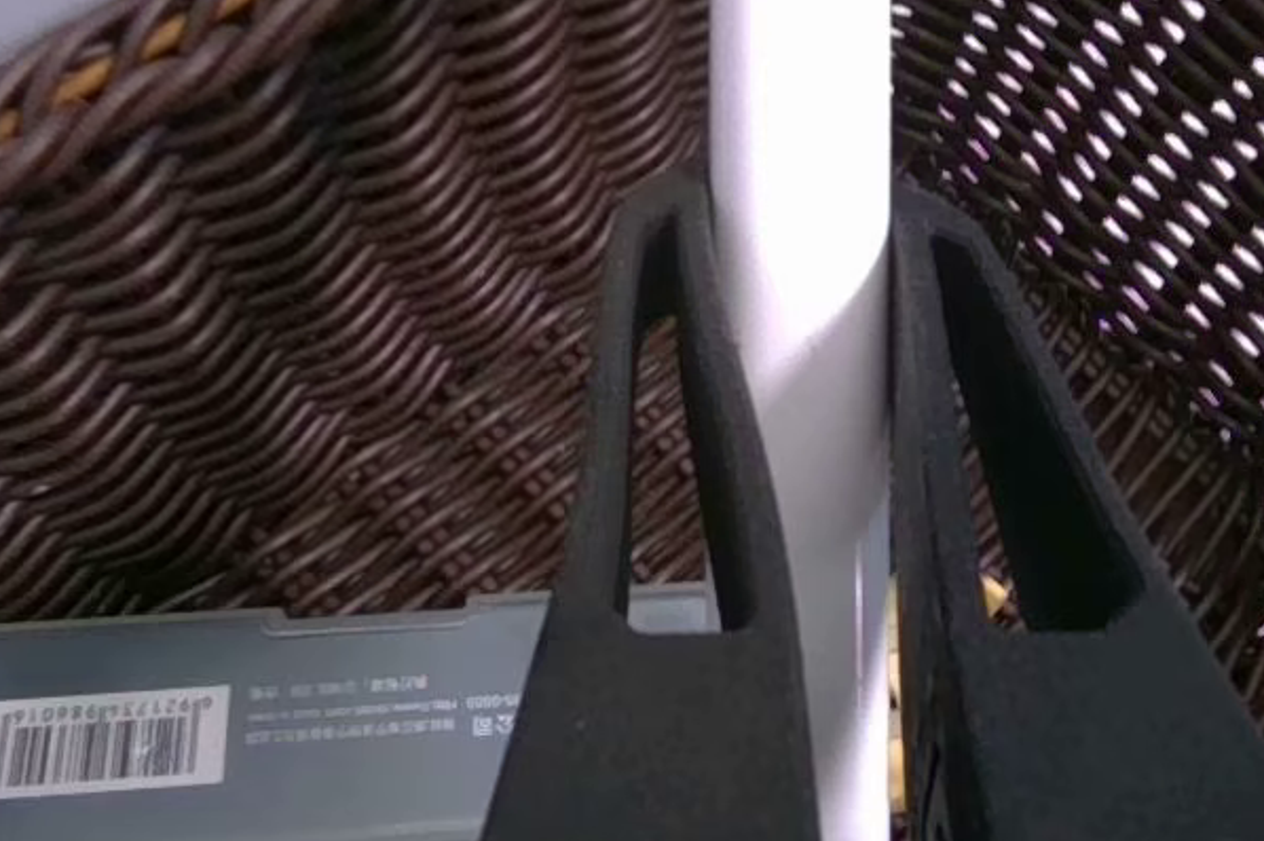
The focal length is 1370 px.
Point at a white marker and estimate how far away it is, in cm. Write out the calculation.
Location: (802, 20)
Edge pixels: (711, 182), (888, 182)
Size in the image = 888 - 711 = 177 px
Actual size ~ 2.1 cm
Depth = focal length * actual size / size in the image = 1370 * 2.1 / 177 = 16.3 cm
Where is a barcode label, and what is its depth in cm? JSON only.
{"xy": [191, 749], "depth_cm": 18.9}
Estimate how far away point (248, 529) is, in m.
0.231
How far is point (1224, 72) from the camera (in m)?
0.223
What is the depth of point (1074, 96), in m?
0.247
